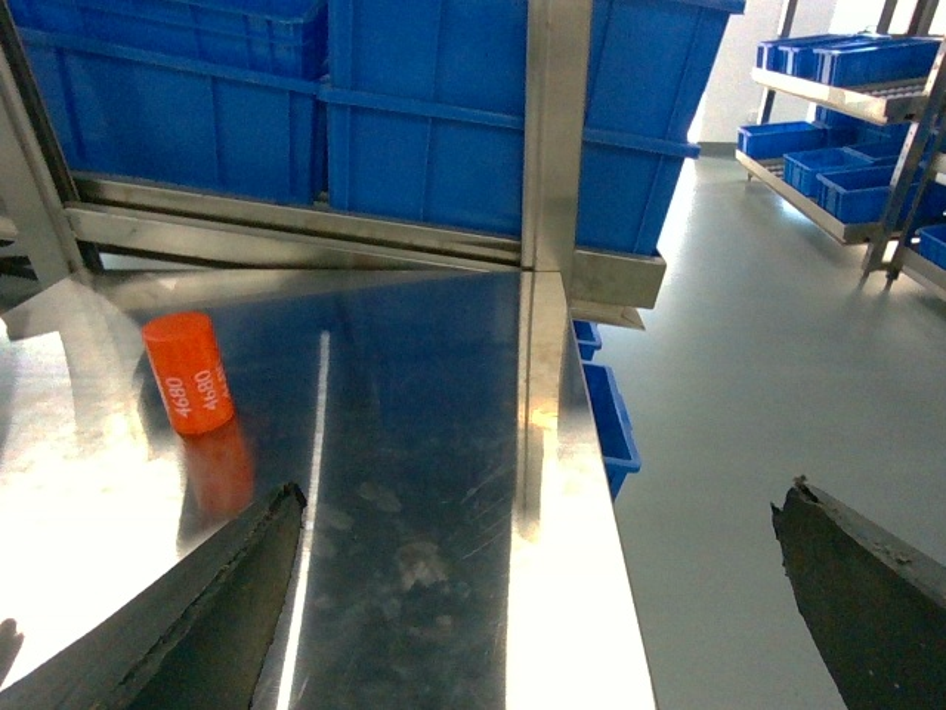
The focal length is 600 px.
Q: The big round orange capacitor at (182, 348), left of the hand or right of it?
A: Left, judging by the image.
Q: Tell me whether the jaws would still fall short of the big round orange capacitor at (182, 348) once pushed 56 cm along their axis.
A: No
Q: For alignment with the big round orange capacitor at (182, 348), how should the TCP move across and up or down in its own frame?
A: It's 22.7 cm to the left and 12.9 cm down in the gripper's frame.
